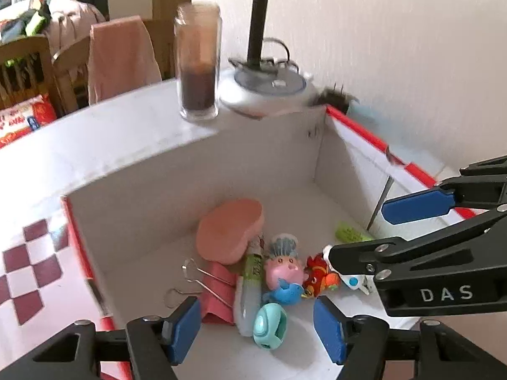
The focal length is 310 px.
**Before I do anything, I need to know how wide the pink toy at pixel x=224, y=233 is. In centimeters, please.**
7.3 centimeters

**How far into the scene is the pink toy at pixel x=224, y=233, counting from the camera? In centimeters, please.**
28.7 centimeters

